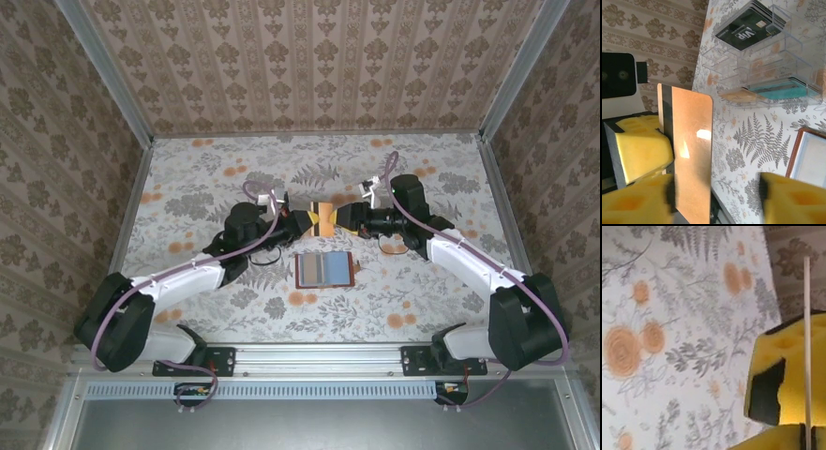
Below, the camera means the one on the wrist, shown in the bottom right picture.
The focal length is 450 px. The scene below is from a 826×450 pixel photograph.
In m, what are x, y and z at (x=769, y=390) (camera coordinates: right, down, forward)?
(0.019, 0.017, 0.153)

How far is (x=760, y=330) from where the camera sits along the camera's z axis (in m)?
0.59

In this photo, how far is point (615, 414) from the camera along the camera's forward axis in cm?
34.9

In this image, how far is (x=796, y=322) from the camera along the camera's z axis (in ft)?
0.61

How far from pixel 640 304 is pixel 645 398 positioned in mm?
76

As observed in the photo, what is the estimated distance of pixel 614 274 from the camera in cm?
36.7

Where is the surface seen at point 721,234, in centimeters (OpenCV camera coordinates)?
(0.9, -12.3, 53.5)

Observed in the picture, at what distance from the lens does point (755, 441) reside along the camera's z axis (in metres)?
0.09

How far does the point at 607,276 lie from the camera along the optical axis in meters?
0.36

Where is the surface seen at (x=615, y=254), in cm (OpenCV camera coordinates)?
(-7.6, -6.7, 37.1)

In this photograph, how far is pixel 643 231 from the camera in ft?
1.33

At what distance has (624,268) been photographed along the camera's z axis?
0.38 m

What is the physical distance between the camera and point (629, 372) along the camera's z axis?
368 mm
